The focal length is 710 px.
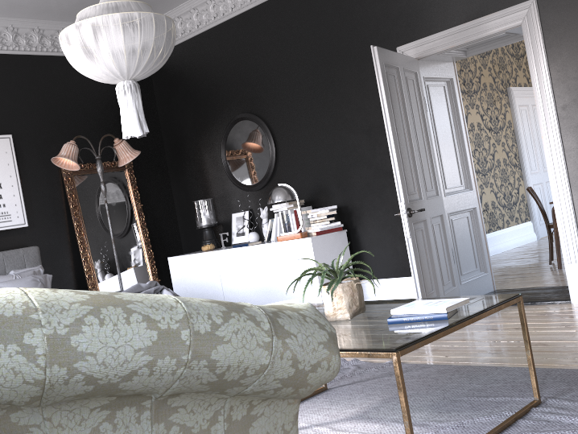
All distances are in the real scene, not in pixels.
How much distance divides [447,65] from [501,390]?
408 cm

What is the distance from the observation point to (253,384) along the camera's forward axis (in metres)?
1.58

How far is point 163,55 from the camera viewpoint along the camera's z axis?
4783 millimetres

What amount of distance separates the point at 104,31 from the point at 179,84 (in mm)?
4709

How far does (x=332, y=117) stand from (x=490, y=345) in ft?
10.8

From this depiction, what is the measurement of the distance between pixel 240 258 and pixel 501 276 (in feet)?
9.98

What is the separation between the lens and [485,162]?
35.8 ft

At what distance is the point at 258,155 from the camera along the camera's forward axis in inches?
326

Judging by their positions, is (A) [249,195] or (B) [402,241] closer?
(B) [402,241]

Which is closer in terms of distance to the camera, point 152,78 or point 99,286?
point 99,286

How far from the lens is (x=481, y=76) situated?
11.2 m

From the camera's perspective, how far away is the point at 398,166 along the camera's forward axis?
19.0 ft

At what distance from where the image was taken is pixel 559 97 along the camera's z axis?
19.2ft

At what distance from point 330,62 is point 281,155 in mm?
1235

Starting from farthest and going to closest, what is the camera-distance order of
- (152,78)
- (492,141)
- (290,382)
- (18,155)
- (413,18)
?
(492,141)
(152,78)
(18,155)
(413,18)
(290,382)

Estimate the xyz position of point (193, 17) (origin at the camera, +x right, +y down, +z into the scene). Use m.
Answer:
(-1.16, -2.43, 8.68)

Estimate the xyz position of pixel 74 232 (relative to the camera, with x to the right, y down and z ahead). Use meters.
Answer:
(-2.55, 0.18, 8.43)

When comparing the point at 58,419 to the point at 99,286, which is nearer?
the point at 58,419

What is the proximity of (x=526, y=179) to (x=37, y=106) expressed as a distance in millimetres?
7628

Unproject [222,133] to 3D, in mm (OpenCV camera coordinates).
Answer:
(-813, -1024, 8707)

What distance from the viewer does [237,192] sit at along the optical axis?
8652 millimetres

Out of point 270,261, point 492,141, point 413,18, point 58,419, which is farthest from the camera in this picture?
point 492,141

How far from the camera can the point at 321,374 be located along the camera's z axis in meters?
1.70
